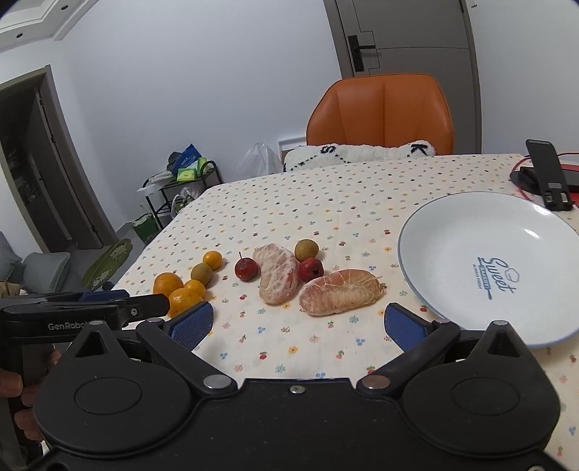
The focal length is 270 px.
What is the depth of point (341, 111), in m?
0.792
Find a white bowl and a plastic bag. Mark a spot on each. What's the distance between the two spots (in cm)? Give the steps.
White bowl: at (483, 257), depth ≈ 22.4 cm
Plastic bag: at (260, 161), depth ≈ 158.2 cm
Gap in the image plane ≈ 64.2 cm
Depth gap = 158.2 - 22.4 = 135.8 cm
Straight-line distance = sqrt(gap in the image plane^2 + depth gap^2) = sqrt(64.2^2 + 135.8^2) = 150.2 cm
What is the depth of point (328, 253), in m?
0.300
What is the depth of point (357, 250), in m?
0.293
